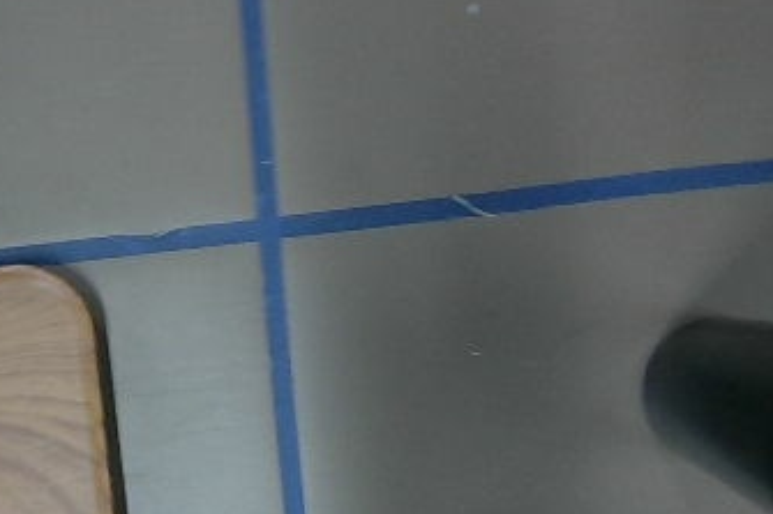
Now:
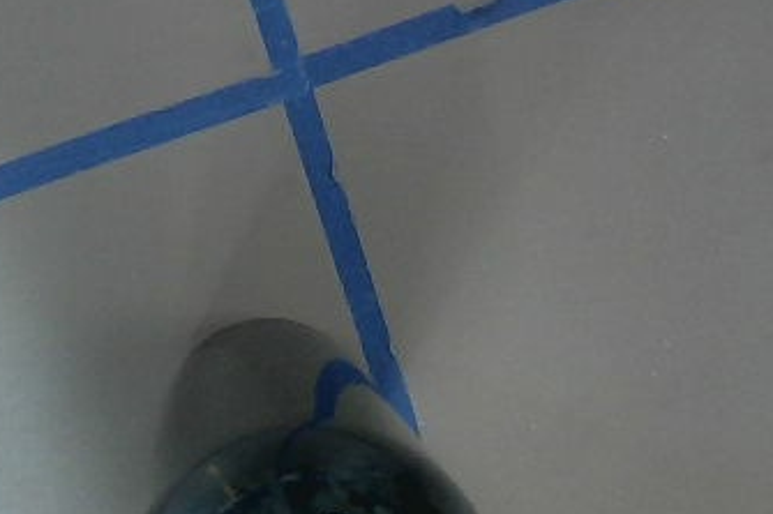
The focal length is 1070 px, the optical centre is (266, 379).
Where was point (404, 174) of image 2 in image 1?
out of view
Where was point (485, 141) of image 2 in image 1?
out of view
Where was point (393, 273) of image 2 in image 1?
out of view
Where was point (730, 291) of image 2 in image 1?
out of view
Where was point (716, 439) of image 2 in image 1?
out of view
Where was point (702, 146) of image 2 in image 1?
out of view
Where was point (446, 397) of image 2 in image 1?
out of view
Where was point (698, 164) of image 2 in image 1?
out of view
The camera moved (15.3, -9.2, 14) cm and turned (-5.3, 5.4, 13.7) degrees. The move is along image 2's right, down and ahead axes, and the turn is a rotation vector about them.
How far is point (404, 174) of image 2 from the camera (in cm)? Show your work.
Same point in image 1: out of view, so can't triangulate
Estimated depth ≈ 33.2 cm
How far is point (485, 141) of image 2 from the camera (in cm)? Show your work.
Same point in image 1: out of view, so can't triangulate
Estimated depth ≈ 33.2 cm
